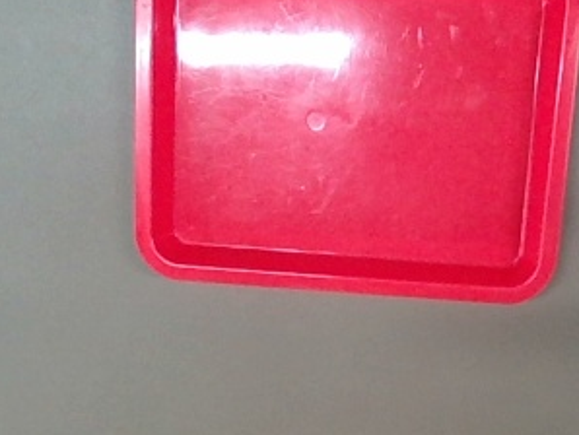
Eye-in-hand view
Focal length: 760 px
[request] distance from camera to point (x=201, y=292)?
[reply] 64.5 cm
[request] Tell me the distance between point (x=76, y=239) and the red tray located at (x=360, y=111).
[reply] 26.1 cm
[request] What depth does the camera see point (x=70, y=239) at?
[reply] 65.6 cm
[request] What depth does the camera see the red tray located at (x=360, y=111) at?
[reply] 60.3 cm
